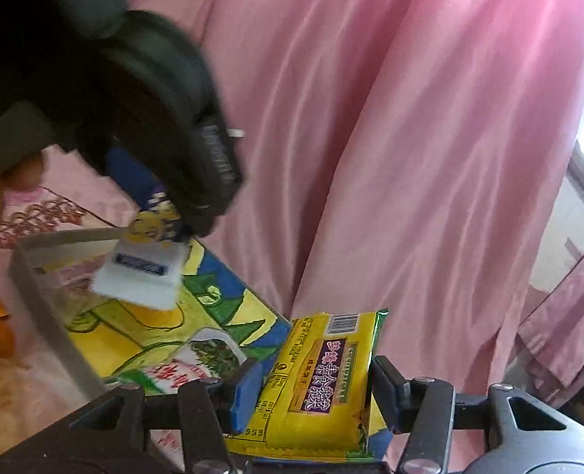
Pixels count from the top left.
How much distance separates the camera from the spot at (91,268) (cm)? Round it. It's about 28 cm away.
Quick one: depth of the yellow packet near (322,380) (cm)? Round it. The camera is 12 cm from the yellow packet near (322,380).
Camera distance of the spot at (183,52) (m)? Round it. Around 0.09 m.
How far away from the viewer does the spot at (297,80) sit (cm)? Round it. Close to 47 cm.
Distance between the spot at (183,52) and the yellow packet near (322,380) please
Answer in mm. Estimated: 116 mm.
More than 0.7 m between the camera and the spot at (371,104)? no
